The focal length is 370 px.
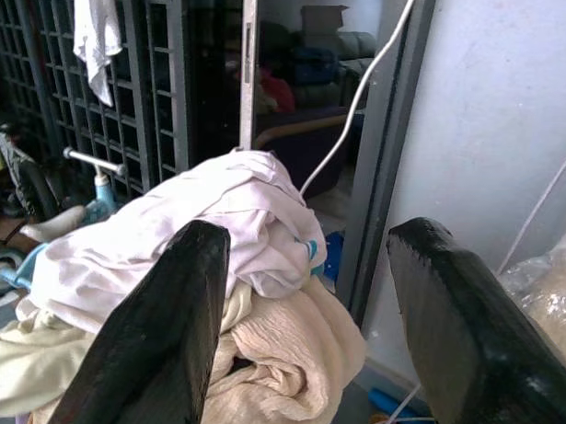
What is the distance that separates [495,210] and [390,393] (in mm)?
583

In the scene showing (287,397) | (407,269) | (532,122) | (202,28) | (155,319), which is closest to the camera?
(155,319)

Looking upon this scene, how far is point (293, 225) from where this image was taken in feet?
1.177

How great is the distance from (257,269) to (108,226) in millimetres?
194

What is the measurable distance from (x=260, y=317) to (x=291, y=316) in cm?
2.8

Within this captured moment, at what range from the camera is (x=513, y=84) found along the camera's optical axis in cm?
67.5

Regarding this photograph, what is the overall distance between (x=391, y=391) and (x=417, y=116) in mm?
729

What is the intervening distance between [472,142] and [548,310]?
1.868ft

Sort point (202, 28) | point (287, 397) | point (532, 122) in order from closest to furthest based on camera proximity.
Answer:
1. point (287, 397)
2. point (532, 122)
3. point (202, 28)

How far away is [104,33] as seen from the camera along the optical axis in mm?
1183

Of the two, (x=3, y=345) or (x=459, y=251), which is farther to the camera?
(x=3, y=345)

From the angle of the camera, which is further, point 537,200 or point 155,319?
point 537,200

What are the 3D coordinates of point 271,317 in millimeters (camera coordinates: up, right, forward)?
(-94, -10, 333)

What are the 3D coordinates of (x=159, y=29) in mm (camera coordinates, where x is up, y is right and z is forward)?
(552, -374, 1128)

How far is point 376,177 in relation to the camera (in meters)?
0.842

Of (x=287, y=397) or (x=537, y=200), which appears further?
(x=537, y=200)

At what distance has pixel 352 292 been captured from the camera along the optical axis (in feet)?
3.230

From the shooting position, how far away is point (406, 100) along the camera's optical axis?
766 mm

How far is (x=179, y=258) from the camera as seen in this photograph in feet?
0.256

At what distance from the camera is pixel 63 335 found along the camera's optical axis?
337 mm

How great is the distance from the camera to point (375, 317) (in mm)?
1024

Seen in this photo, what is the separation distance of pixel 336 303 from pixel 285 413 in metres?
0.136

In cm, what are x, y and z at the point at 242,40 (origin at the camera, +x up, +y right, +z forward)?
(49.9, -11.8, 108.4)
